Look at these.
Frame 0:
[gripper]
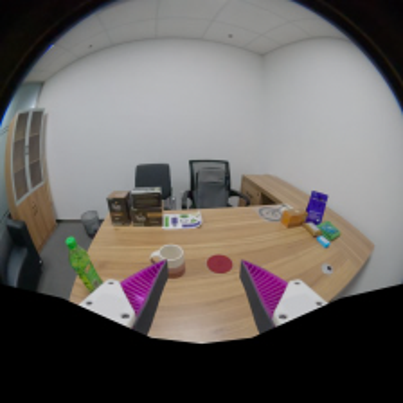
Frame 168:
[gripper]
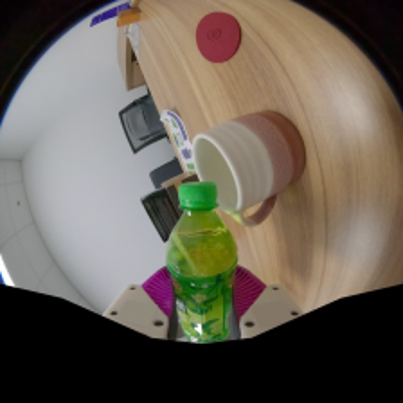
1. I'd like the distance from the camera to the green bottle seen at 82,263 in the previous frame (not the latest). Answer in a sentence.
The green bottle seen at 82,263 in the previous frame (not the latest) is at a depth of 27.2 cm.
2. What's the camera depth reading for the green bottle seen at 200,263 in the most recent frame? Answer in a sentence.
The camera sees the green bottle seen at 200,263 in the most recent frame at a depth of 9.6 cm.
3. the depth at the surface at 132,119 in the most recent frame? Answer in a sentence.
From the lens, the surface at 132,119 in the most recent frame is about 95.7 cm away.
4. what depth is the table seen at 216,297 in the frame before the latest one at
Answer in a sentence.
The camera's distance to the table seen at 216,297 in the frame before the latest one comes out to 38.5 cm.
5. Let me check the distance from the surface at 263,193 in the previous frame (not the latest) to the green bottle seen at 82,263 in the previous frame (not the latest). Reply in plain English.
Straight-line distance, the surface at 263,193 in the previous frame (not the latest) to the green bottle seen at 82,263 in the previous frame (not the latest): 130.6 cm.
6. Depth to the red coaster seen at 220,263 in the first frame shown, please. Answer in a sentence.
The red coaster seen at 220,263 in the first frame shown lies at roughly 51.6 cm from the camera.
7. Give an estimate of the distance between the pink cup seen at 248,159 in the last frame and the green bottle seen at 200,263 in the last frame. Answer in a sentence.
The estimated distance from the green bottle seen at 200,263 in the last frame to the pink cup seen at 248,159 in the last frame is 7.5 cm.
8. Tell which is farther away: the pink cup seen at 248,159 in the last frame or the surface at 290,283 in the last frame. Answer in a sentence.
Between the pink cup seen at 248,159 in the last frame and the surface at 290,283 in the last frame, the more distant from the lens is the surface at 290,283 in the last frame.
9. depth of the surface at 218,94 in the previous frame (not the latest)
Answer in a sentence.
The z-distance from the camera to the surface at 218,94 in the previous frame (not the latest) is 158.2 cm.
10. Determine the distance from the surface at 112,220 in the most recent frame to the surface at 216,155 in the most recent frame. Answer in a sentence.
The actual distance between the surface at 112,220 in the most recent frame and the surface at 216,155 in the most recent frame is close to 164.1 cm.
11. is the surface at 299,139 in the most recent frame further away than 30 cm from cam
No
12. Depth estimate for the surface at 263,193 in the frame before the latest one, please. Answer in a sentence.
Looking through the camera, the surface at 263,193 in the frame before the latest one is about 127.0 cm away.
